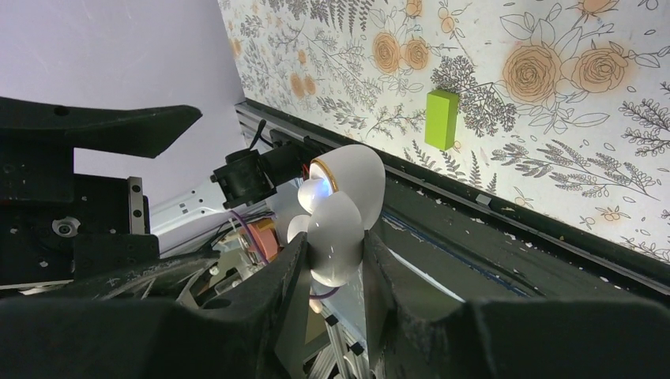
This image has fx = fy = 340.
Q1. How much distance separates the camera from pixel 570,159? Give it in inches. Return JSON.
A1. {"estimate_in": 9.4}

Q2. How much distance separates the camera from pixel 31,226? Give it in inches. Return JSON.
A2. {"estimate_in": 8.2}

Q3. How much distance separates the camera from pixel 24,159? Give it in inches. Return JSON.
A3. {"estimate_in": 8.0}

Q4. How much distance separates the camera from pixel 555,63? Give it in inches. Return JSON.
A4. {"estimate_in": 8.6}

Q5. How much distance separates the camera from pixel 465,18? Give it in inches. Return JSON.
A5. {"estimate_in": 10.1}

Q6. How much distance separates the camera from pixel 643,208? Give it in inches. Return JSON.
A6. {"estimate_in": 8.4}

